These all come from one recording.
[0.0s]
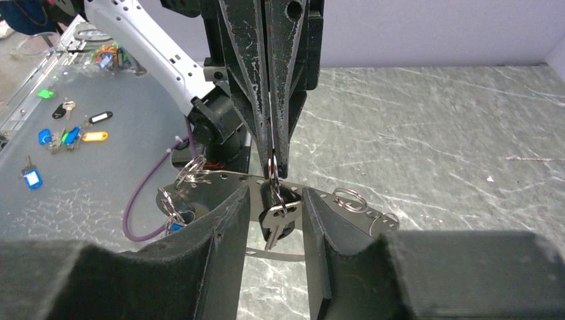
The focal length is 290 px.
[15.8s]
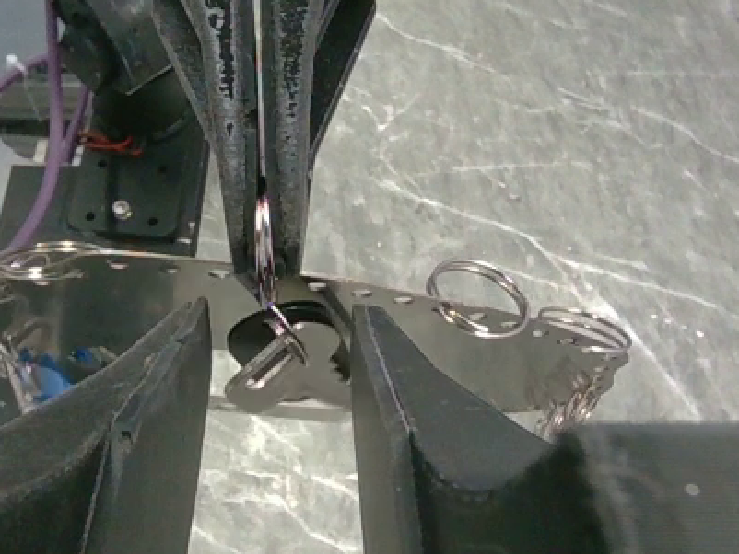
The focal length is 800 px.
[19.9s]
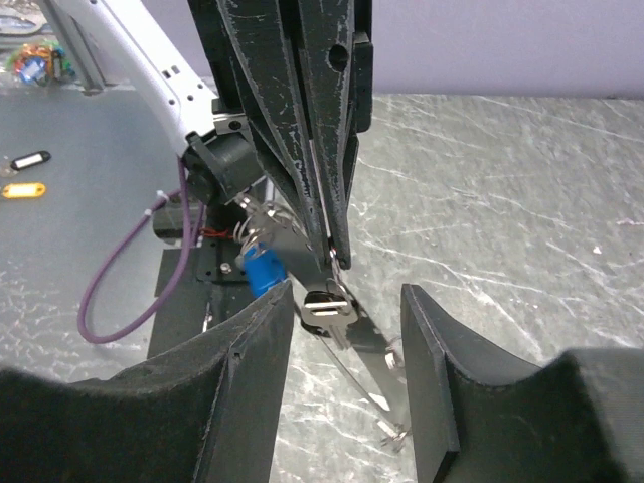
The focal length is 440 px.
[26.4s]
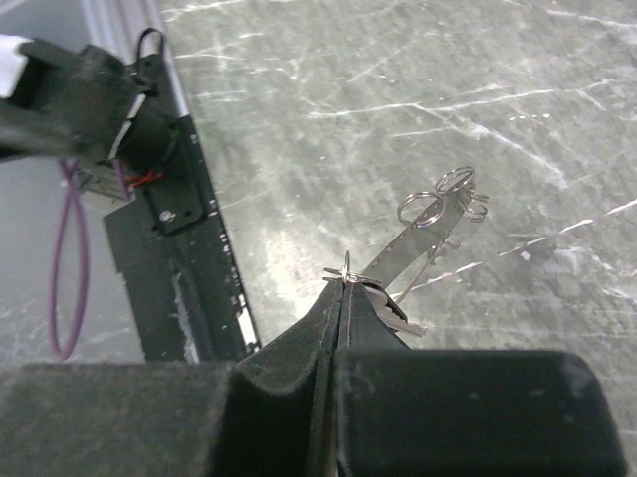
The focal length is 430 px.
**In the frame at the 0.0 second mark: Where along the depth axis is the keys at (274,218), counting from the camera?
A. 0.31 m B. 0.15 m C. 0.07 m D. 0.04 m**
B

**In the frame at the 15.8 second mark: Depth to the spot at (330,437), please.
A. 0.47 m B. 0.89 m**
A

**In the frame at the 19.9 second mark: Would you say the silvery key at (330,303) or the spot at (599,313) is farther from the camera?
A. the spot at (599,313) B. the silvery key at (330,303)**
A

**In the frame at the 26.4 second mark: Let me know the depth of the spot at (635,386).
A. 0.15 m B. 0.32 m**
B

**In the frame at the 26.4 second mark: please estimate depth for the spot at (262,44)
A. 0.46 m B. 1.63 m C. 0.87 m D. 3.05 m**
A

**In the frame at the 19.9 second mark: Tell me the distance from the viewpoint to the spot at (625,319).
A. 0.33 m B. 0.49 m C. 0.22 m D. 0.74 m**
B

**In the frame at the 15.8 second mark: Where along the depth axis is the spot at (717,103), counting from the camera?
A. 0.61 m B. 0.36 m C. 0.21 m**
A

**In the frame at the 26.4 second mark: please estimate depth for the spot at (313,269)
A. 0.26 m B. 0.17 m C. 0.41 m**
C

